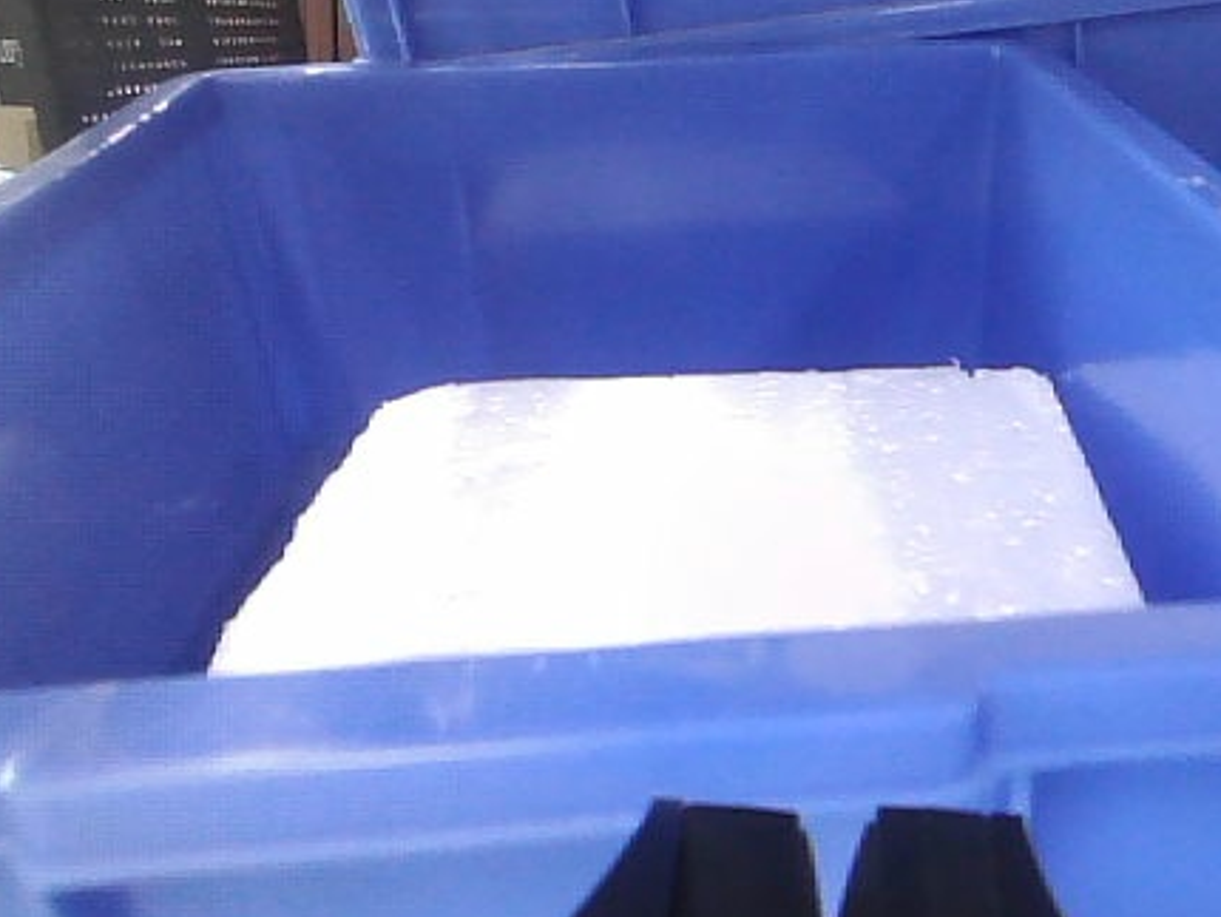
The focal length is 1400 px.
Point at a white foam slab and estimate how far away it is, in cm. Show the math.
Location: (685, 520)
Edges: (292, 534), (1091, 474)
Apparent span = sqrt((1091 - 292)**2 + (534 - 474)**2) = 801 px
Actual span ~ 24.6 cm
Distance = focal length * actual span / apparent span = 1400 * 24.6 / 801 = 43.0 cm
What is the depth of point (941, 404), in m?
0.480
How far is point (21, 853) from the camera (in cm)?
19.2
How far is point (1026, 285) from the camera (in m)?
0.569
